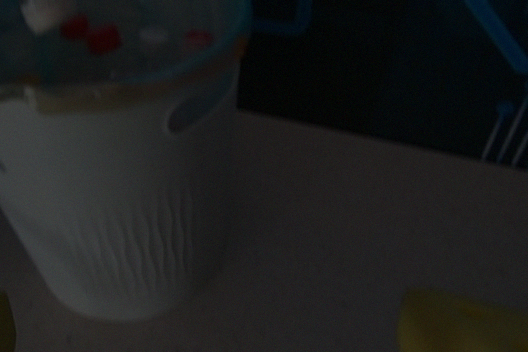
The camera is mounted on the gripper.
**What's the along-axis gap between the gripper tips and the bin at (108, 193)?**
approximately 226 millimeters

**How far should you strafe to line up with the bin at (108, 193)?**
left by 66 millimeters

